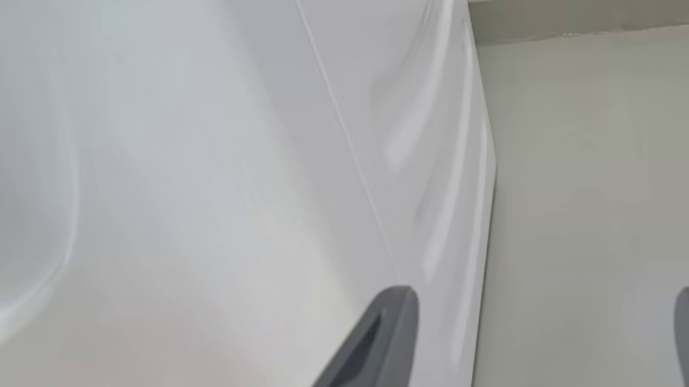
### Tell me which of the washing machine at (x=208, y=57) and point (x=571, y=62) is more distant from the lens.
The more distant is point (x=571, y=62).

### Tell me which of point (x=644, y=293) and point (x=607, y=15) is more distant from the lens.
The more distant is point (x=607, y=15).

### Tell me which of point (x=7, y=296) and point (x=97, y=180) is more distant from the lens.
The more distant is point (x=7, y=296).

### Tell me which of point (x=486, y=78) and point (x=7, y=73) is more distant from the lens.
The more distant is point (x=486, y=78).

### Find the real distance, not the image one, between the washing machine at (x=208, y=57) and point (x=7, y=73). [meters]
I get 0.093 m.

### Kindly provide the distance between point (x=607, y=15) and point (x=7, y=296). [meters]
approx 0.820 m

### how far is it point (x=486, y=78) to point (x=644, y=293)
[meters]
About 0.462 m.

